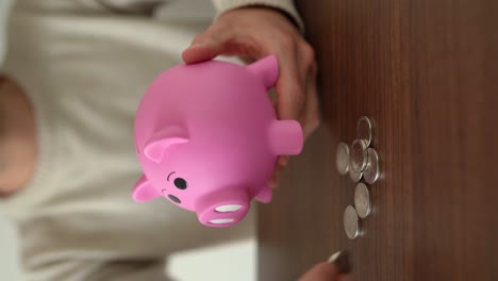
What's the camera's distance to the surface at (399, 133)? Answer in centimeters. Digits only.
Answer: 44.6
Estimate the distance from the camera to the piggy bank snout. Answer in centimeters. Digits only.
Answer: 47.7
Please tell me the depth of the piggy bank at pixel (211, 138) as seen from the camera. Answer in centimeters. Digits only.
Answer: 46.6
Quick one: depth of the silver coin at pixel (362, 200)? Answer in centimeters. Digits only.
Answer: 49.4
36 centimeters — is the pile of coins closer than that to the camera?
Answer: no
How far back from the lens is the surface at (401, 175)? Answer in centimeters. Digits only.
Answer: 44.4
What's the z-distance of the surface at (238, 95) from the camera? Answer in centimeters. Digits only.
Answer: 48.1
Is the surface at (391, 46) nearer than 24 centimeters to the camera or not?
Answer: no
